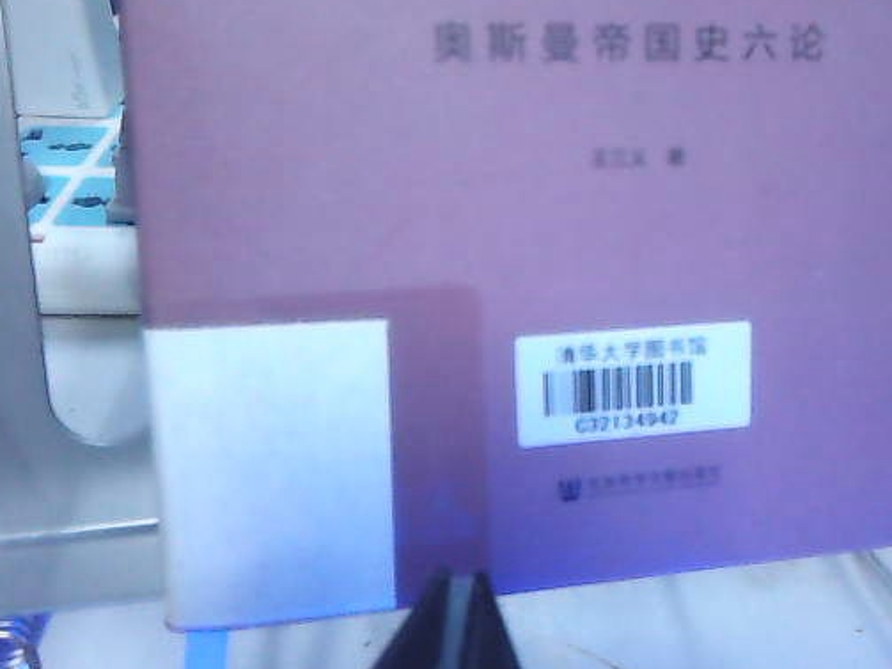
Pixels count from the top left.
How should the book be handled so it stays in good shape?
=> Grip it gently, without bending the cover
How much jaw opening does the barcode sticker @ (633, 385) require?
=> approx. 19 mm
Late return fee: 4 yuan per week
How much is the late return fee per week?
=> 4 yuan
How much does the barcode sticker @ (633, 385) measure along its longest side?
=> approx. 41 mm
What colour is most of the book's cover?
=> Pinkish purple
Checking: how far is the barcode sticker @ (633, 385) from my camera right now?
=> approx. 136 mm
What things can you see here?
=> A book with Chinese text and a barcode label, a pale blank patch on its cover, a grey frame on the left and a dark pointed tip at the bottom.
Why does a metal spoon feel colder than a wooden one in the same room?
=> Metal conducts heat away from your hand faster than wood does.
